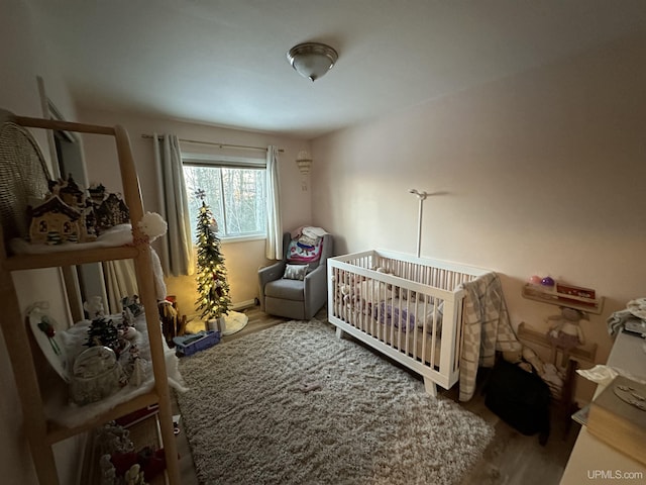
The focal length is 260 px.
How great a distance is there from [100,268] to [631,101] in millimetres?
3620

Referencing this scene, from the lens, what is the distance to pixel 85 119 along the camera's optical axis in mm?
2504

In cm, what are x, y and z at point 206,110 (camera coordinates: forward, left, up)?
(257, 116, 131)

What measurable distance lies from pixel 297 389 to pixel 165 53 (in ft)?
7.97

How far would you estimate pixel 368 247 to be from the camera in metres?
3.28

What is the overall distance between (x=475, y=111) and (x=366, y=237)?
66.5 inches

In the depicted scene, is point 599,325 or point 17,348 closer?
point 17,348

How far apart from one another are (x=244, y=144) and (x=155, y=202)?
4.17ft

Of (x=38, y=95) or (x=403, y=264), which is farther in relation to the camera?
(x=403, y=264)

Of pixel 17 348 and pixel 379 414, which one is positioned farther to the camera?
pixel 379 414

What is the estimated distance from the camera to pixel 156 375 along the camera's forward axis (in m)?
0.87

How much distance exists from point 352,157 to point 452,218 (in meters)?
1.50

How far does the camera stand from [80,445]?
135 centimetres

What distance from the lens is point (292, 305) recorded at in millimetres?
3129

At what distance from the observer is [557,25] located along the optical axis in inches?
53.2

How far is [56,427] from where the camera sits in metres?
0.74

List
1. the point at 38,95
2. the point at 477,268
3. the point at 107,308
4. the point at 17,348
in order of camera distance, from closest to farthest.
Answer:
the point at 17,348
the point at 38,95
the point at 107,308
the point at 477,268

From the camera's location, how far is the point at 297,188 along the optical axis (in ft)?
12.7

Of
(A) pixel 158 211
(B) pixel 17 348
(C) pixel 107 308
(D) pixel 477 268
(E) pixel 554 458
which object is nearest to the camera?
(B) pixel 17 348

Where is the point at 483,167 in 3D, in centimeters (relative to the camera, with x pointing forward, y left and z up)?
(213, -133, 62)

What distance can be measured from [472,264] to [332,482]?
190cm

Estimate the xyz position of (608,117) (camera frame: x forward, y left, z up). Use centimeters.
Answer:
(157, -173, 76)

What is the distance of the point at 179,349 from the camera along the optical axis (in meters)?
2.52
